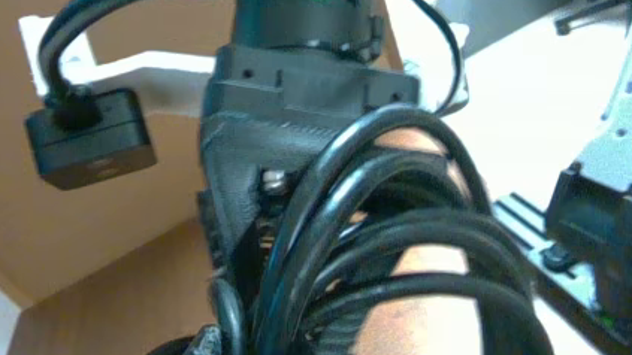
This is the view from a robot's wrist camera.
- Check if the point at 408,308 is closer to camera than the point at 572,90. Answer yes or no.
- yes
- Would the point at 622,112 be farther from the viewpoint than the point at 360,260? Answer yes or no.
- yes
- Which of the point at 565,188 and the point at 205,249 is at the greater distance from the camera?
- the point at 205,249
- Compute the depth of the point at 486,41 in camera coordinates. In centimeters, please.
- 276.1cm
